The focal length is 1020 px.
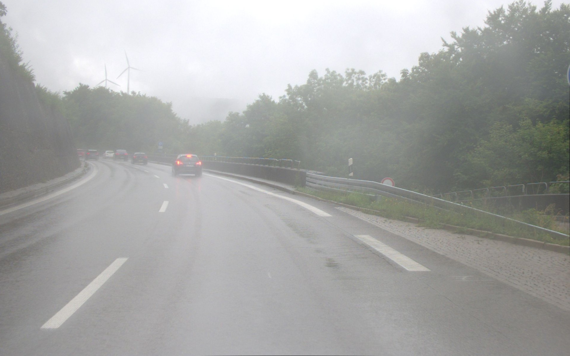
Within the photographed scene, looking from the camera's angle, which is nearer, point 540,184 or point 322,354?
point 322,354

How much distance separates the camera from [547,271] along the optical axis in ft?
52.3

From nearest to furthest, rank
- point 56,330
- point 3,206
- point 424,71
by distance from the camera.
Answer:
1. point 56,330
2. point 3,206
3. point 424,71

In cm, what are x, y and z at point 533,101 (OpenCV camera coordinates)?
(397, -115, 1615)

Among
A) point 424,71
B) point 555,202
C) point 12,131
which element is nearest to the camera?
point 555,202

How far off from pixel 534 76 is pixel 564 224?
304cm

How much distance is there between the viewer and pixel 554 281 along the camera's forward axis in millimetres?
15972

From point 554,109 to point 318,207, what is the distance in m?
13.5

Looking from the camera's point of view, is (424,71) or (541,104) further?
(424,71)

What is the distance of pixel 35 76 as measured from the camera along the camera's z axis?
51.0 metres

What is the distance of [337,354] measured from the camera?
7.84 metres

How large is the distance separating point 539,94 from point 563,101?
1.24 ft

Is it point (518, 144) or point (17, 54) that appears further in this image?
point (17, 54)

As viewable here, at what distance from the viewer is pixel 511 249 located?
16116 mm

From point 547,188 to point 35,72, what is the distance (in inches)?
1520

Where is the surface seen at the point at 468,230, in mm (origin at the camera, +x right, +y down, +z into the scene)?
(3573, 1070, 19550)

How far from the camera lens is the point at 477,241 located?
1826 centimetres

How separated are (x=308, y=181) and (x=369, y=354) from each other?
34750mm

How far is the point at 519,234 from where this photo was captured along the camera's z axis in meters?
17.8

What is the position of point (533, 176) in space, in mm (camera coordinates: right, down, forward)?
(3975, 41, 16123)

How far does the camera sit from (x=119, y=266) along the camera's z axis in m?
13.7

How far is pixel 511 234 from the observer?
60.3 ft

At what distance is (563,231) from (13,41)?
34371 millimetres
